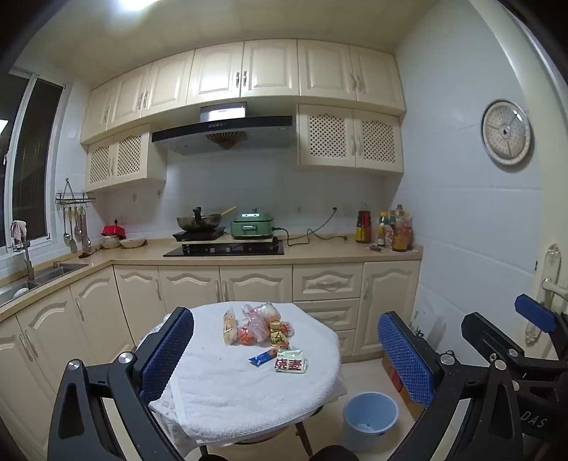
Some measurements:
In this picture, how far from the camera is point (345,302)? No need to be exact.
1.4 m
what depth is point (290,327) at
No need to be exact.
0.7 m
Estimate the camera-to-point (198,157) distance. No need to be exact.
1.8 m
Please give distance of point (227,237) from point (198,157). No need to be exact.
0.8 m
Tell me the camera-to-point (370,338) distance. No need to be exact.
1.5 m
